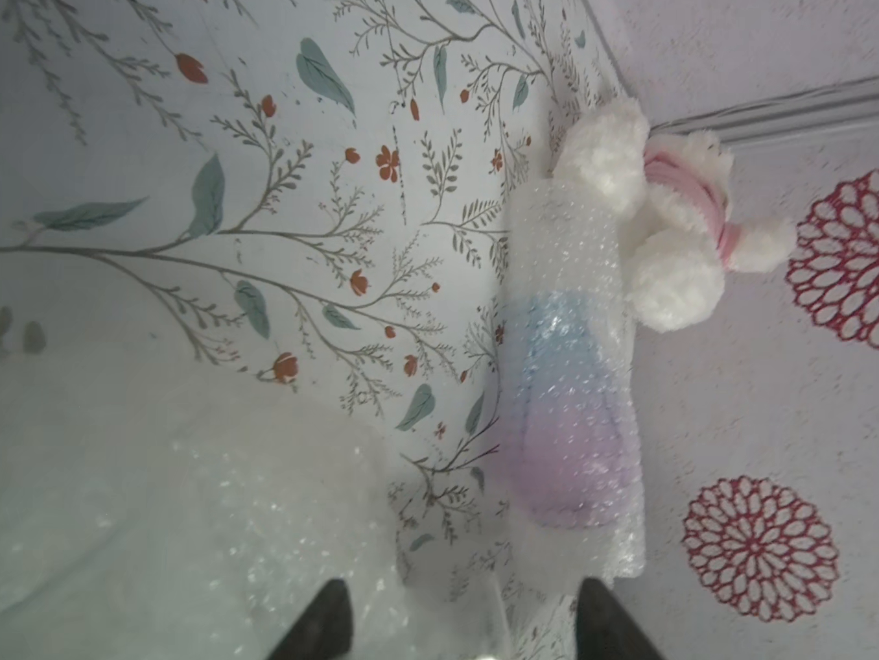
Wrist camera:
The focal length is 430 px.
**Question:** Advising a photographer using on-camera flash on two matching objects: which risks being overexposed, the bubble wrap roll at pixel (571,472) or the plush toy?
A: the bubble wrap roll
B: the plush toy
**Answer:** A

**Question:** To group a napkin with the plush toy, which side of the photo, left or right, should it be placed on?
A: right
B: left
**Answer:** A

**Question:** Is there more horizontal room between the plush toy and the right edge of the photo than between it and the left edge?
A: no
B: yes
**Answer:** A

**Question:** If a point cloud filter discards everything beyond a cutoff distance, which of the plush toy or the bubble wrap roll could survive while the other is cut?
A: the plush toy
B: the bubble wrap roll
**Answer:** B

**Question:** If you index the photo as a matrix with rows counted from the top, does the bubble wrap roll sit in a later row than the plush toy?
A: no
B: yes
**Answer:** B

